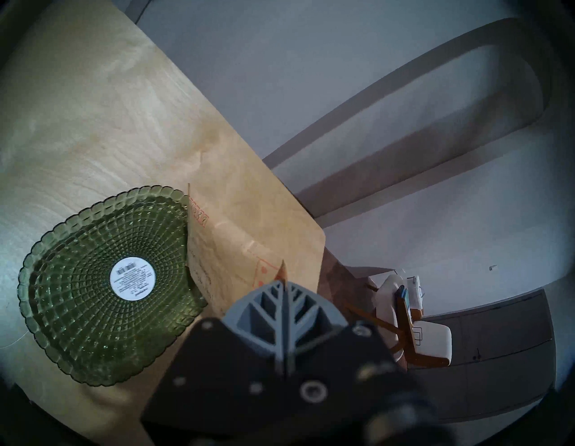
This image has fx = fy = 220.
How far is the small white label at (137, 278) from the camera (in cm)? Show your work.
True size ≈ 4.6 cm
Endpoints: (109, 278), (155, 278)
Size in the image = 155 − 109 = 46 px
Depth = focal length × true size / size in the image = 220 × 4.6 / 46 = 22.0 cm
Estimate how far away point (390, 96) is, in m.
1.225
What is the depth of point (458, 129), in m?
1.245
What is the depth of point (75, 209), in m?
0.186
